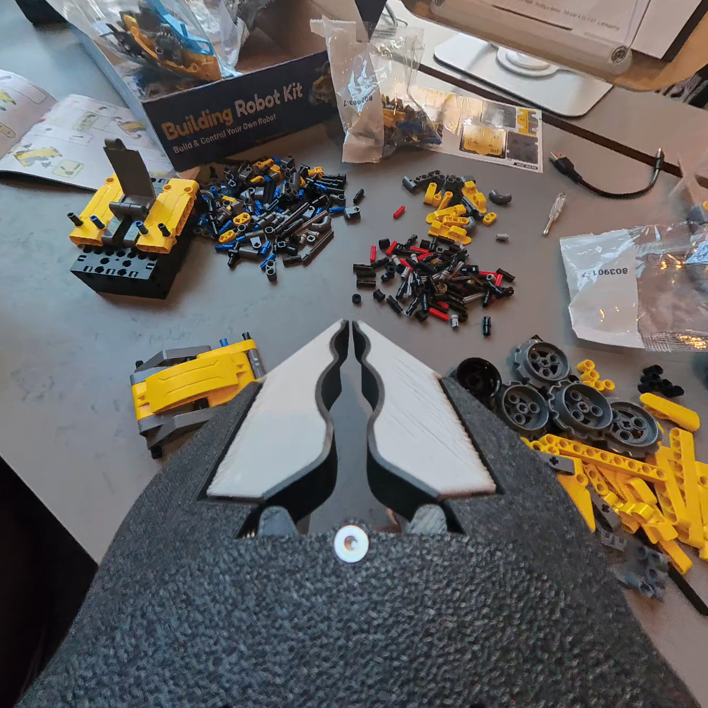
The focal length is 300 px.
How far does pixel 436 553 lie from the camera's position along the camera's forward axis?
5.1cm

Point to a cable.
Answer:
[567,168]

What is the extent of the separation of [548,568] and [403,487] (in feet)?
0.094

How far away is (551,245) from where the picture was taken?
0.908 ft

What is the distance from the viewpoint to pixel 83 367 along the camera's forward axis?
8.12 inches

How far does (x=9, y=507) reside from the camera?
0.793 ft

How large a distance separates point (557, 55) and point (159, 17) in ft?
1.362

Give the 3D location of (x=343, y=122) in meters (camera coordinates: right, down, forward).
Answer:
(-0.010, -0.231, 0.296)

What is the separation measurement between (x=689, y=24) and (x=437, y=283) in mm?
336

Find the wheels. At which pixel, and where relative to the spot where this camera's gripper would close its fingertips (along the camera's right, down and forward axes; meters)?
[574, 406], offset (0.142, 0.048, 0.038)

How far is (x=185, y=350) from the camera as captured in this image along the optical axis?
0.202 metres

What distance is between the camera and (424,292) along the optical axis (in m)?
0.241

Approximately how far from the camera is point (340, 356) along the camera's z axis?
0.124 m

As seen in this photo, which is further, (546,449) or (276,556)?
(546,449)

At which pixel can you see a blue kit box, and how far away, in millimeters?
[229, 115], 279 millimeters

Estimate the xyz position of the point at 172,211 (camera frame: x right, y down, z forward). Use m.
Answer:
(-0.139, -0.109, 0.228)

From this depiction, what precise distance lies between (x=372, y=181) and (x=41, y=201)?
1.004 feet

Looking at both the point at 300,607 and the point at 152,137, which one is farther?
the point at 152,137

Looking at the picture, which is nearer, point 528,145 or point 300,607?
point 300,607

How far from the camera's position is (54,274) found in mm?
237

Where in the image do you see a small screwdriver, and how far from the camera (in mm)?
[553, 212], 289 mm
